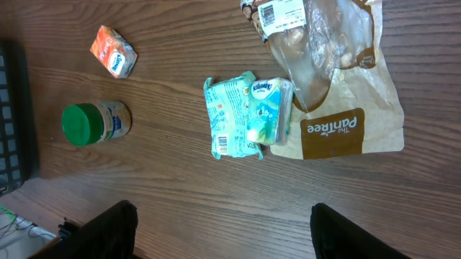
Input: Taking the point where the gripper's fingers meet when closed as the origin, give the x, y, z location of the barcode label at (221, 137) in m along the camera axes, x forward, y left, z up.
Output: (0.239, 0.010, 0.022)
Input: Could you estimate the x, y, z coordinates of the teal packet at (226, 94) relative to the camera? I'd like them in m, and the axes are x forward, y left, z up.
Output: (0.304, 0.002, 0.044)
